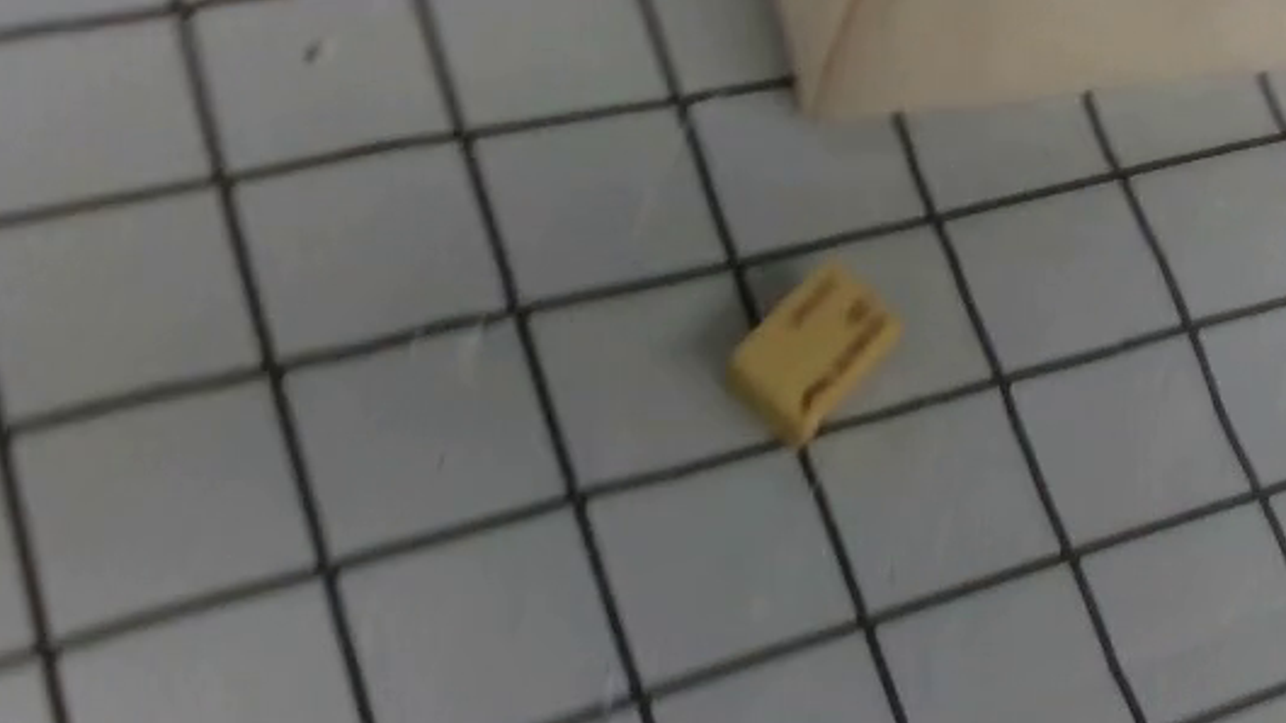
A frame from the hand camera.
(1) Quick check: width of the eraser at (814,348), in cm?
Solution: 2.5 centimetres
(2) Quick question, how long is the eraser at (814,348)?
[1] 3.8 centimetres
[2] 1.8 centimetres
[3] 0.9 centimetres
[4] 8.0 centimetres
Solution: 1
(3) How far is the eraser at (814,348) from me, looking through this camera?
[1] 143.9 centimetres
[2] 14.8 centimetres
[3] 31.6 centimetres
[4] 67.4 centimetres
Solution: 3
